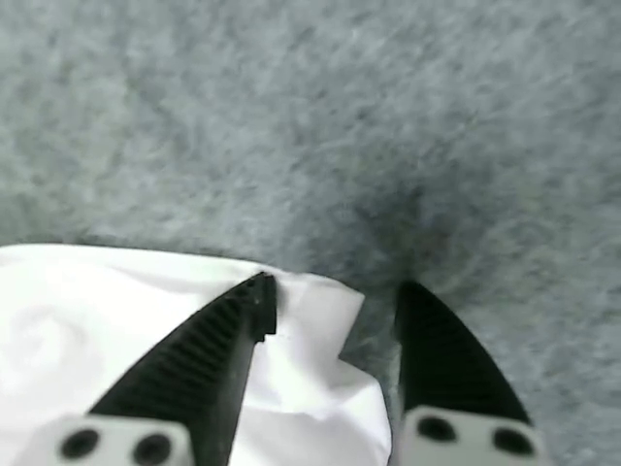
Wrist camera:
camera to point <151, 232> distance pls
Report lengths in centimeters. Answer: 12.2 cm
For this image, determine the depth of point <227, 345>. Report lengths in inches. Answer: 4.0 in
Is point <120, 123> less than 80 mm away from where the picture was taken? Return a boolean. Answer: False
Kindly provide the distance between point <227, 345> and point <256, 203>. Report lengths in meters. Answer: 0.035 m
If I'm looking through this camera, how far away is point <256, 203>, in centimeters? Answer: 11.3 cm
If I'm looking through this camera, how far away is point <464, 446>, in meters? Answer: 0.073 m
